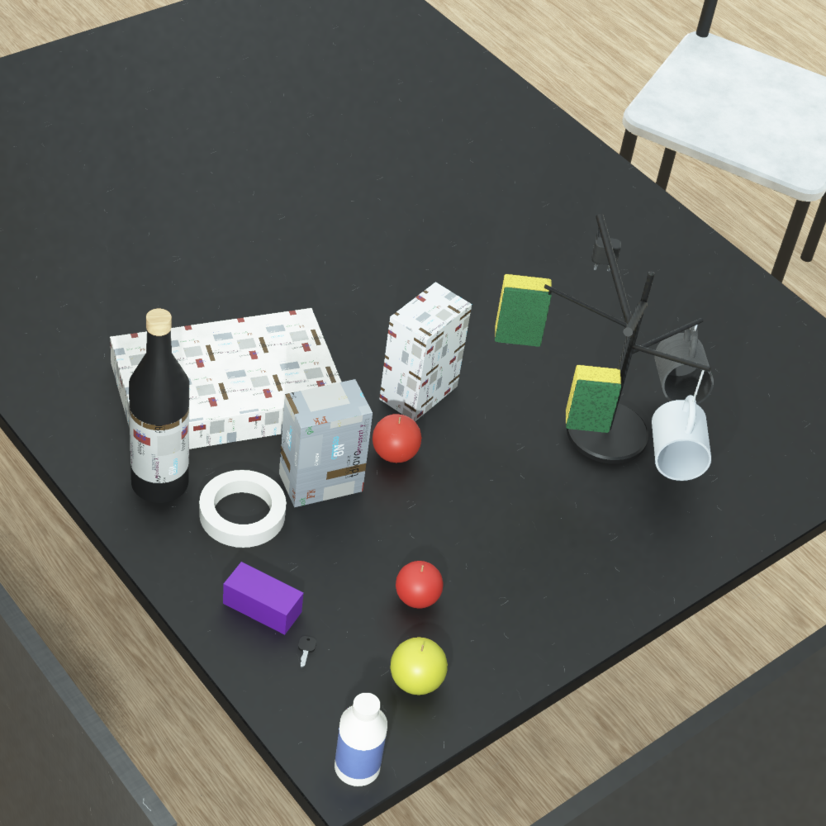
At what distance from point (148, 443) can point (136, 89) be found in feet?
3.035

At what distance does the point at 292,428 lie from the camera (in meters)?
2.134

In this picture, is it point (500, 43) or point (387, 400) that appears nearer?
point (387, 400)

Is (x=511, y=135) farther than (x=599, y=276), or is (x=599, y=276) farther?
(x=511, y=135)

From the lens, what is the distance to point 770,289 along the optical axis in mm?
2624

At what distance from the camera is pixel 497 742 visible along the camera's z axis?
2.868 metres

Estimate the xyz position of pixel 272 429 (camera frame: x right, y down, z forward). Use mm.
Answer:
(-193, 22, 2285)

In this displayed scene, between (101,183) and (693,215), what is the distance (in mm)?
964

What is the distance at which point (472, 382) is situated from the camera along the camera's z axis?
2409 mm

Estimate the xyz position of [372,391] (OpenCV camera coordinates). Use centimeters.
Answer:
(-5.7, -3.0, 237.4)

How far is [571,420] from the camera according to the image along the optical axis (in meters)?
2.166

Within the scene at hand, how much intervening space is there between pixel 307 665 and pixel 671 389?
69.0 cm

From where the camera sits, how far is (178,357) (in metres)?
2.305

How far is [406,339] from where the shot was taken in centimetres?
225.1

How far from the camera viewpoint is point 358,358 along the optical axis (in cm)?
241.7

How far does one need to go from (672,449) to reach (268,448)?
562mm

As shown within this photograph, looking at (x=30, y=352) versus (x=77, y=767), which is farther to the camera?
(x=30, y=352)
